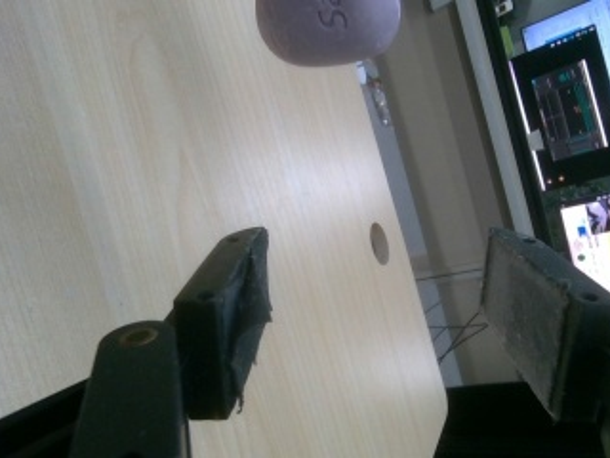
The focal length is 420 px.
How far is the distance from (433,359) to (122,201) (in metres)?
0.483

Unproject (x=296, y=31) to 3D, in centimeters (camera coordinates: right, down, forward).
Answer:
(-0.3, -6.8, 14.2)

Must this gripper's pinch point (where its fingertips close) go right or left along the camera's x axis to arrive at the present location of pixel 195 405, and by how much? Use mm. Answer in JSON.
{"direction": "left", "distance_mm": 37}

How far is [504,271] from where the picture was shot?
0.296 ft

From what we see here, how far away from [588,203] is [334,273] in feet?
6.054

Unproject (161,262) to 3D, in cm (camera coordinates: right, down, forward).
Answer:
(-7.6, 1.8, 22.5)

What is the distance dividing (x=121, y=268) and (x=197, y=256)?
0.159 feet

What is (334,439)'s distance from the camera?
1.068ft

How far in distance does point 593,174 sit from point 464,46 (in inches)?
35.25

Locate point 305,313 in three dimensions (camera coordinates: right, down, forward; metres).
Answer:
(0.001, 0.067, 0.327)

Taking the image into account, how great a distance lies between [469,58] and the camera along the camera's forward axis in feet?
4.889

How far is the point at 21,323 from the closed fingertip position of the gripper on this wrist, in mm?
140

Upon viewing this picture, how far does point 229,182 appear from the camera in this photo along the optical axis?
283 millimetres

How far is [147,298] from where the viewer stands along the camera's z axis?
214mm

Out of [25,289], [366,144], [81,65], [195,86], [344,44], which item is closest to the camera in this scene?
[344,44]

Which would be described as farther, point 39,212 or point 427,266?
point 427,266

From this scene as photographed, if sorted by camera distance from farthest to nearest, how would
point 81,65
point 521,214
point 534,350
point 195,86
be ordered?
point 521,214 → point 195,86 → point 81,65 → point 534,350

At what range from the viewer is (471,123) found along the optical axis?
5.175 ft

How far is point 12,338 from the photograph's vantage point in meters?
0.163

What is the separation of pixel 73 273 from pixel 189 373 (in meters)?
0.138

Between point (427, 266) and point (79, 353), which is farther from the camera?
point (427, 266)

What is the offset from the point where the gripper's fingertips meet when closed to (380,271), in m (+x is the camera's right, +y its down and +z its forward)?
(0.069, 0.040, 0.356)

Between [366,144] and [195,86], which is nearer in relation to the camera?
[195,86]

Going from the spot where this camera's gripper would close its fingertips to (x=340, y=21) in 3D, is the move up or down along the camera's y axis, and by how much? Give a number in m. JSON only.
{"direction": "up", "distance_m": 0.078}

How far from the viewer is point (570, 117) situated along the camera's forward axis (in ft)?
5.809

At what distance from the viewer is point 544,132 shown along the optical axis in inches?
72.17

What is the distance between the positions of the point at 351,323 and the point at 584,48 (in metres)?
1.946
